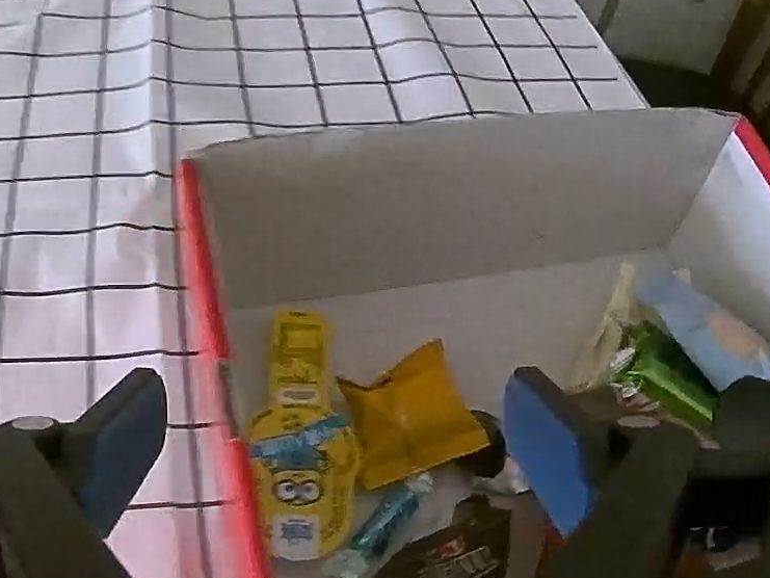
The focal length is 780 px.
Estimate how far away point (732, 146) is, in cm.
36.5
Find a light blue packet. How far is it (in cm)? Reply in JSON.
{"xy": [708, 324], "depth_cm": 32.0}
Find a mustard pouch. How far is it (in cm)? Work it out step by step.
Location: (412, 420)
Edge pixels: (385, 372), (427, 470)
Span in the image = √((427 - 385)² + (470 - 372)²) = 107 px
Real span ≈ 4.7 cm
Distance from the camera = focal length · real span / span in the image = 780 · 4.7 / 107 = 34.3 cm
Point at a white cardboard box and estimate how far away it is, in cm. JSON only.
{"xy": [448, 211], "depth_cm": 36.0}
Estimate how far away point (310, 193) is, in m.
0.330
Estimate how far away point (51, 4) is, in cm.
52.1
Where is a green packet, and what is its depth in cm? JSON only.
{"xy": [657, 378], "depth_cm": 30.0}
